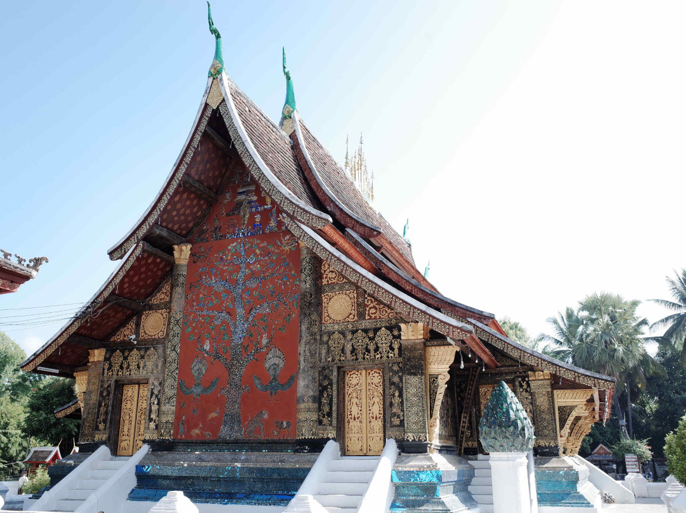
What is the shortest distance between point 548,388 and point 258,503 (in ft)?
14.9

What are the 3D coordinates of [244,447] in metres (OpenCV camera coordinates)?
(-1.34, 2.60, 7.82)

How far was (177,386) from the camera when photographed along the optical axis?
27.9ft

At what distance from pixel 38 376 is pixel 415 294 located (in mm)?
28896

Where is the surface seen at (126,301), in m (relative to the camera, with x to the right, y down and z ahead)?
(-3.40, 0.70, 9.00)

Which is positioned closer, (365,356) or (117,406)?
(365,356)

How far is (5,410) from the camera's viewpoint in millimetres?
30156

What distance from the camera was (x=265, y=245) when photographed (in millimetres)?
8773

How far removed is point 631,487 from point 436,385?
14.4 meters

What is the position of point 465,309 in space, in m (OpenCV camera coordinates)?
(1.53, 0.66, 7.16)

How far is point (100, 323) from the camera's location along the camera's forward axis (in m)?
9.08

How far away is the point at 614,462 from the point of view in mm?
24844

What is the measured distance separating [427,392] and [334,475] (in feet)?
5.04

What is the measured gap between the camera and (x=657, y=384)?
3030cm

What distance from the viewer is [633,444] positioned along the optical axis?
939 inches

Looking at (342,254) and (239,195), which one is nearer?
(342,254)

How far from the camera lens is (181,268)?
29.9ft

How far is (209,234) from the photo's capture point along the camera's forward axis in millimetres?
9234

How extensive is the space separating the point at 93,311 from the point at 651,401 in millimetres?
32412

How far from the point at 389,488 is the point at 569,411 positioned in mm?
3652

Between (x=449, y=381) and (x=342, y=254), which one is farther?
(x=449, y=381)
